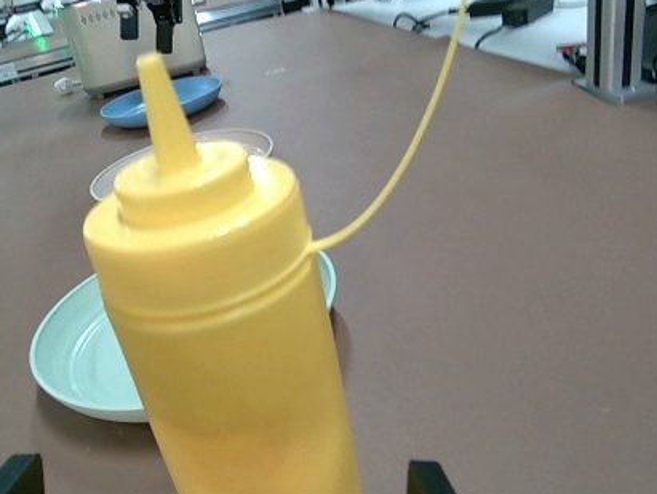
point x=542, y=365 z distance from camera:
32.9cm
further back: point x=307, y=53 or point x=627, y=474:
point x=307, y=53
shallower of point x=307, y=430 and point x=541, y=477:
point x=307, y=430
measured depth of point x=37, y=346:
37.0cm
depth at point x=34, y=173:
79.1cm
